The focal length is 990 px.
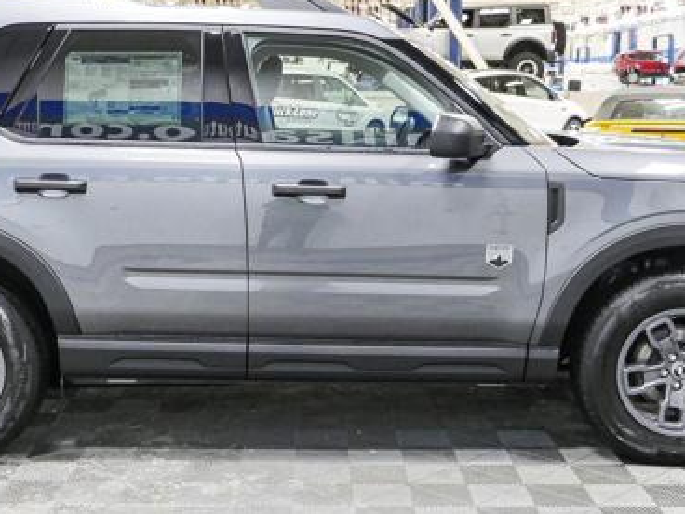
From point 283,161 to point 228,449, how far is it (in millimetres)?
1214

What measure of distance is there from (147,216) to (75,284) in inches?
15.0

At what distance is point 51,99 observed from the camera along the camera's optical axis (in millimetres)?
3729

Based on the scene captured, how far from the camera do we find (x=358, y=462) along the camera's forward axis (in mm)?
3892

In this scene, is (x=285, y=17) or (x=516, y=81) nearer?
(x=285, y=17)

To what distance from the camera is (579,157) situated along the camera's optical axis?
383 centimetres

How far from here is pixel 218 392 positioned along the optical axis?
477 cm

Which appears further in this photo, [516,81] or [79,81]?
[516,81]

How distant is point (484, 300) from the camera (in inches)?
147

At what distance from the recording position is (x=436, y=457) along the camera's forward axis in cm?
397

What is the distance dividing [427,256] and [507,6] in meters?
22.6

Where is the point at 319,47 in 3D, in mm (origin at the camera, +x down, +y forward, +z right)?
(-808, 3808, -91)

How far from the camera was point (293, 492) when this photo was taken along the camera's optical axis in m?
3.58

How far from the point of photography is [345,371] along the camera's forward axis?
12.5 ft

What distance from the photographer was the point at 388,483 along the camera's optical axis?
145 inches

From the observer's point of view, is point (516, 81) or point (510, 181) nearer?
point (510, 181)

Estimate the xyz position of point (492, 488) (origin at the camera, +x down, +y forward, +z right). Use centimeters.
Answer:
(85, 366, 55)

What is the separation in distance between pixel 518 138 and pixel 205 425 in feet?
5.91

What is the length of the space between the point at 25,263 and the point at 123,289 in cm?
38

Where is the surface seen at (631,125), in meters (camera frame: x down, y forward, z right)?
(-1.35, 10.30, 2.98)

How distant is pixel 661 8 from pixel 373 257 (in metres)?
44.8
